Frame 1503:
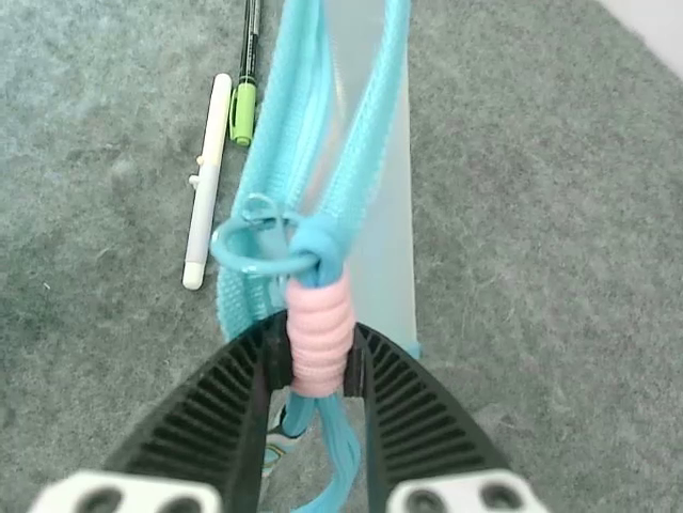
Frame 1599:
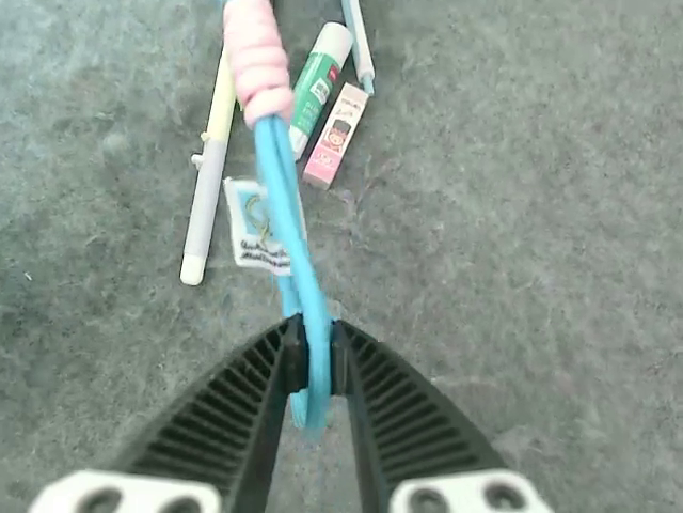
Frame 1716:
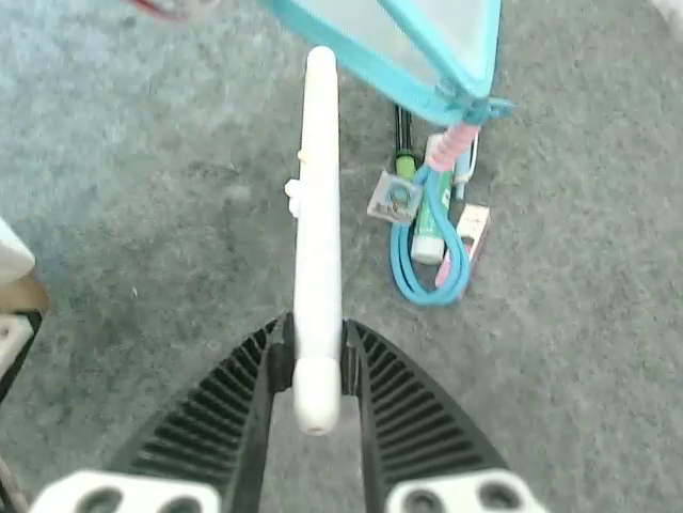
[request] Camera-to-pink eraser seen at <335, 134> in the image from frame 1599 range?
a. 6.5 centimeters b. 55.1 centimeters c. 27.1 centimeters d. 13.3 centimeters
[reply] c
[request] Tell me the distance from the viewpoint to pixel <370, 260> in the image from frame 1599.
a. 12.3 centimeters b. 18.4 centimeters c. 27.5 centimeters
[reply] c
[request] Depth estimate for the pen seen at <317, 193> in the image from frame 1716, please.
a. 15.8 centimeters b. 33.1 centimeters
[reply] a
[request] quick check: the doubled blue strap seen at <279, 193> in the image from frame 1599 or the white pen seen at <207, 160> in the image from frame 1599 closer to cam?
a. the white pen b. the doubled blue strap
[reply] b
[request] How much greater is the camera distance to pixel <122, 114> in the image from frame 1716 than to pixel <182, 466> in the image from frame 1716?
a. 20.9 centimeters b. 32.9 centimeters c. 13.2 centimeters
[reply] a
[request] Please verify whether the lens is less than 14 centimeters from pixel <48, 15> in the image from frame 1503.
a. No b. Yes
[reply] a
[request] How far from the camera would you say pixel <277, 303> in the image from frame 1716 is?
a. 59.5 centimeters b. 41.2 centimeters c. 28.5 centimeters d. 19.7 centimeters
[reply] c
